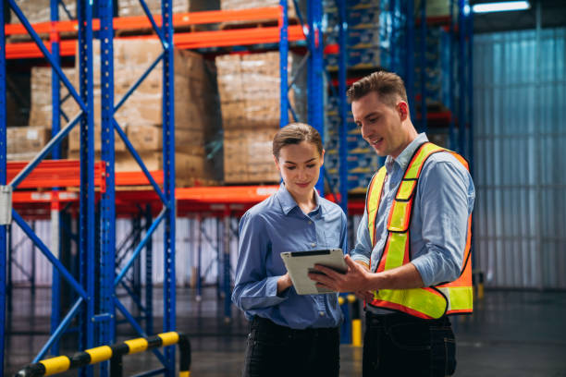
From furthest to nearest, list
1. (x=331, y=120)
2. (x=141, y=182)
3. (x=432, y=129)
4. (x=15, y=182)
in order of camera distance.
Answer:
(x=432, y=129)
(x=331, y=120)
(x=141, y=182)
(x=15, y=182)

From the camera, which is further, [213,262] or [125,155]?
[213,262]

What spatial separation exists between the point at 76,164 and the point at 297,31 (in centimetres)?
347

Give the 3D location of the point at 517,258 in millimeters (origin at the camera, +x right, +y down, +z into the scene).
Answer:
(7094, 2113, 21250)

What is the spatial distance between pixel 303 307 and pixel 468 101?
707 inches

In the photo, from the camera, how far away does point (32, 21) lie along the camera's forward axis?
10273 millimetres

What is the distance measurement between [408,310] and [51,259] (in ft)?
10.3

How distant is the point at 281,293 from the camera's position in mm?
2721

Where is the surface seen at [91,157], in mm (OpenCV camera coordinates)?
(-1395, -225, 5105)

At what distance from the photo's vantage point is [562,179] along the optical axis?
2094cm

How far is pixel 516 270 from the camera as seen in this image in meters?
21.3

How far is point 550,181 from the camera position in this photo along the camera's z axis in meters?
21.1

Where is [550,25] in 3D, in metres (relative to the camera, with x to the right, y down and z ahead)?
(8.15, -4.97, 21.38)

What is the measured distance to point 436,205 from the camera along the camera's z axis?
2.36m

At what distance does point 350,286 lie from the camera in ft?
7.73

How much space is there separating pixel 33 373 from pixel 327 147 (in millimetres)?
7448

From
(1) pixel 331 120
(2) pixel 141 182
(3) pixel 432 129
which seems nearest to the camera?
(2) pixel 141 182

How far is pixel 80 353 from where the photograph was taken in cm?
450

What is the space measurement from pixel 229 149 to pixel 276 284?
6731mm

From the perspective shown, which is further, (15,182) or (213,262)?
(213,262)

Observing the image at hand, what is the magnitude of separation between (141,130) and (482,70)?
1568 centimetres

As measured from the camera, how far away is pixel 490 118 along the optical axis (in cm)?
2184

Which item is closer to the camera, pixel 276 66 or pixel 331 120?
pixel 276 66
